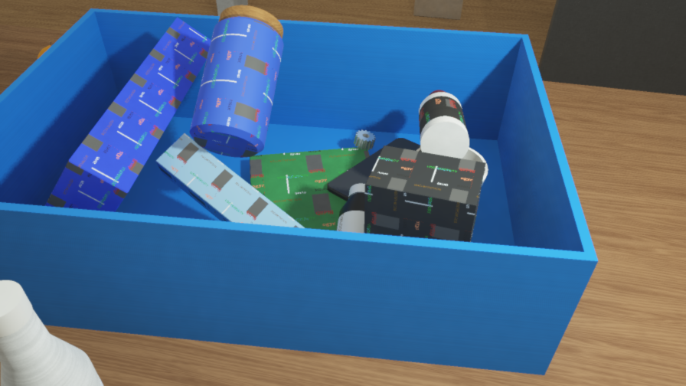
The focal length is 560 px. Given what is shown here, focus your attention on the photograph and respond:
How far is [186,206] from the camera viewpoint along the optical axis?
0.733 m

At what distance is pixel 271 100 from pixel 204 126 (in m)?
0.083

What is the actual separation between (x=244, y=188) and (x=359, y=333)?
0.196 m

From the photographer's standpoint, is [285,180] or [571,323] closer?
[571,323]

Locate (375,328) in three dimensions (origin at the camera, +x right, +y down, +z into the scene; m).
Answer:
(0.031, 0.130, 0.539)

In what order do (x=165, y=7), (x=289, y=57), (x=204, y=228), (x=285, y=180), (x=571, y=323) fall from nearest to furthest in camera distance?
(x=204, y=228), (x=571, y=323), (x=285, y=180), (x=289, y=57), (x=165, y=7)

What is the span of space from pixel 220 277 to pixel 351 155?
12.87 inches

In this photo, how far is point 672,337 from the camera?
59.7cm

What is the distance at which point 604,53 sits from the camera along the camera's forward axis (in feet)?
5.247

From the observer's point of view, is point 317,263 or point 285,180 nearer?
point 317,263

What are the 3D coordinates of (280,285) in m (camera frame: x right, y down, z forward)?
(-0.056, 0.084, 0.511)

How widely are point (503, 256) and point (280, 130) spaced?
48.7 centimetres

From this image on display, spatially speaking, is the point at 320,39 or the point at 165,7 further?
the point at 165,7

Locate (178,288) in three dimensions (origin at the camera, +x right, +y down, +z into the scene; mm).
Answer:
(-154, 90, 530)

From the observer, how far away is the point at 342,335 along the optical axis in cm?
55.3

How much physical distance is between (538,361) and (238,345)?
11.78 inches

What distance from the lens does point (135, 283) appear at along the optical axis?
53.2 centimetres

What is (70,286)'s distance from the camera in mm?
546

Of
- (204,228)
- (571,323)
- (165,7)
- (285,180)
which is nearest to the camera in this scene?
(204,228)

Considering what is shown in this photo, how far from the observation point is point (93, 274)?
529 mm

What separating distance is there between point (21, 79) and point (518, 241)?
607mm

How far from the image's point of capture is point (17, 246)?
513mm

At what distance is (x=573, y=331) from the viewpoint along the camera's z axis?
1.970 feet
